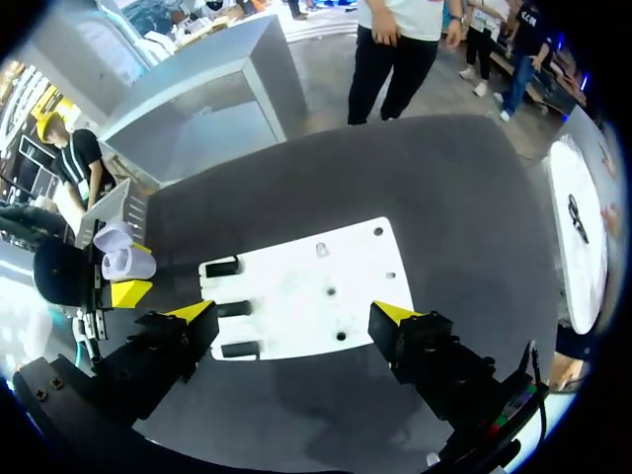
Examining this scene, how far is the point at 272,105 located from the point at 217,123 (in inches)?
11.68

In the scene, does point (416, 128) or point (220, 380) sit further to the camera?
point (416, 128)

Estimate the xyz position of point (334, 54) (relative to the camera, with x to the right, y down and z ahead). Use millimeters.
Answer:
(296, -1711, 1468)

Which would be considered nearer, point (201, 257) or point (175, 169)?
point (201, 257)

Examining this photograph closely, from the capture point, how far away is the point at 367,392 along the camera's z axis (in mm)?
213

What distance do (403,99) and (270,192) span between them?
953mm

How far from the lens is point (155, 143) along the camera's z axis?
927mm

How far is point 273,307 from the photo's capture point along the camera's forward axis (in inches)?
10.68

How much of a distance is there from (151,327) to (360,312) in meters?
0.24

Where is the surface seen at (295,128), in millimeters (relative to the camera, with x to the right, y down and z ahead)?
(-46, -600, 1119)

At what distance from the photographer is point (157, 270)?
33.6cm

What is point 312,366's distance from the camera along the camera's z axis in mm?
240

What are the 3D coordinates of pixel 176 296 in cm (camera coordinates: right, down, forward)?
(-22.7, 11.7, 31.1)

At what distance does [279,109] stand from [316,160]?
0.68 m

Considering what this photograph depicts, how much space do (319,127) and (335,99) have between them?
30.9cm

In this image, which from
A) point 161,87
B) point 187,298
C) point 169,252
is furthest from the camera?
point 161,87

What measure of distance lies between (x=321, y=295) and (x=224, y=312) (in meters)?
0.14

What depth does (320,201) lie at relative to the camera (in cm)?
30.7

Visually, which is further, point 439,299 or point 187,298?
point 187,298

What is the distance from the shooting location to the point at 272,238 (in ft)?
1.00

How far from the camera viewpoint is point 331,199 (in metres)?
0.30

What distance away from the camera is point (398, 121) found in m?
0.32

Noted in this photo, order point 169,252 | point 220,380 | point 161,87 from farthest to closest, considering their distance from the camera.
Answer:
point 161,87
point 169,252
point 220,380
